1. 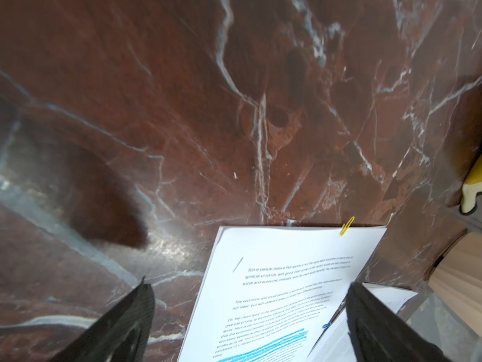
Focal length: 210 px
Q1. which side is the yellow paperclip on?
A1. right

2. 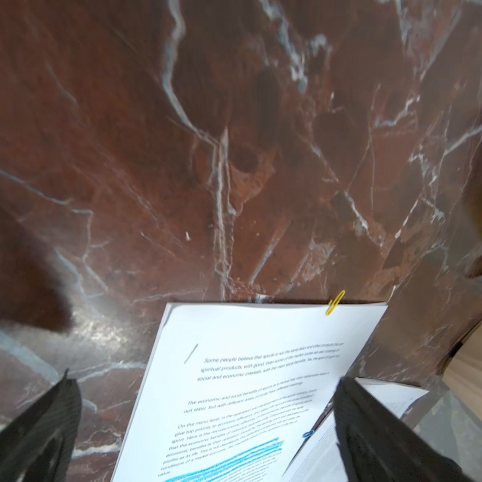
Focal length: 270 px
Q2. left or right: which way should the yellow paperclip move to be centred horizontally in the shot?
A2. left

